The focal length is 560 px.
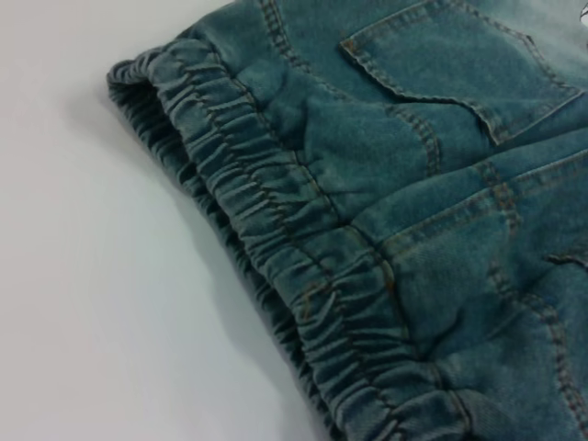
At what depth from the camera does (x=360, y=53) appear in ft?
1.05

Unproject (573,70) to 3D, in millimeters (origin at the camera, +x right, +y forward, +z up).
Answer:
(188, 371, 101)

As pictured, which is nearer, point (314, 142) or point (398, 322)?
point (398, 322)

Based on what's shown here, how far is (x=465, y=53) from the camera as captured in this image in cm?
35.0

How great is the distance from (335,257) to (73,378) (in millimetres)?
105

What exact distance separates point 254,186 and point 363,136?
0.198ft

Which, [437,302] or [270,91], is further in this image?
[270,91]

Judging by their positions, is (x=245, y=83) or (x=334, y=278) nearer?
(x=334, y=278)

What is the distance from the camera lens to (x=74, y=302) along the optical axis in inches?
8.12

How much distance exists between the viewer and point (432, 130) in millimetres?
272

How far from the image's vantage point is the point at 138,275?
21.9 cm

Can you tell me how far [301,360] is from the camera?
0.700 feet

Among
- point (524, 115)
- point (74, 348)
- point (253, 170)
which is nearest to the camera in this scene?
point (74, 348)

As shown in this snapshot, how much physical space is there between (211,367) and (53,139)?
0.401ft

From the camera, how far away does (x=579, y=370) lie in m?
0.23

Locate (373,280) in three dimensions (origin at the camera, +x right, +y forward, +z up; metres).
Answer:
(0.034, 0.221, -0.023)

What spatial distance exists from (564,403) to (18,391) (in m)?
0.20

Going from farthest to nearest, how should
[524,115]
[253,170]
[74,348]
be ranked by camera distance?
[524,115] > [253,170] > [74,348]

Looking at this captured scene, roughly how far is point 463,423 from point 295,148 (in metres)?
0.13

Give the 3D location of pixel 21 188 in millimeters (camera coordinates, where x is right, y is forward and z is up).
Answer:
(-107, 227, 14)

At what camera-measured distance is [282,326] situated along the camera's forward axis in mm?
219

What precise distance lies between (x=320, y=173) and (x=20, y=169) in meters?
0.12

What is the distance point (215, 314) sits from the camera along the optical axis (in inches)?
8.54
